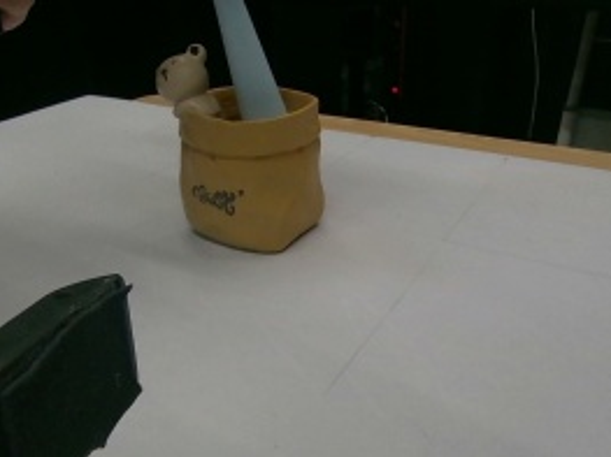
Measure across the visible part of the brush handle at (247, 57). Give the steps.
Real span ~ 1.9 cm
Edge pixels: (228, 65), (262, 52)
Span in the image = sqrt((262 - 228)**2 + (65 - 52)**2) = 36 px
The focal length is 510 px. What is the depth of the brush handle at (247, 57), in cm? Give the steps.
Distance from the camera = focal length * real span / span in the image = 510 * 1.9 / 36 = 26.9 cm
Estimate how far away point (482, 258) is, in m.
0.275
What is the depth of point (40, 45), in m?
1.209
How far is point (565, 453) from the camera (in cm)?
17.1
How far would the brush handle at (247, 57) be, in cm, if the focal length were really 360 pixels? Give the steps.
Distance from the camera = focal length * real span / span in the image = 360 * 1.9 / 36 = 19.0 cm
